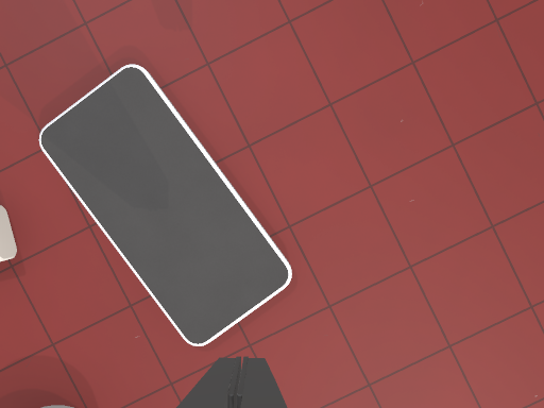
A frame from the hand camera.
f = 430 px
<question>Is the phone near (165, 205) at less than 0.1 m from the camera? Reply YES or NO.</question>
<answer>NO</answer>
<question>How far is the phone near (165, 205) located from the spot at pixel (407, 37)? Use meters.</question>
<answer>0.162 m</answer>
<question>Please tell me the depth of the spot at pixel (271, 344) as seen from the camera. Use meters.</question>
<answer>0.243 m</answer>
<question>Estimate the distance from the camera to the spot at pixel (248, 84). Use meters.</question>
<answer>0.237 m</answer>
<question>What's the 3D distance the spot at pixel (485, 339) to the spot at pixel (347, 247)? Use meters.</question>
<answer>0.094 m</answer>
<question>Tell me the distance between the spot at pixel (118, 335) and the spot at pixel (248, 84). Use meters.</question>
<answer>0.161 m</answer>
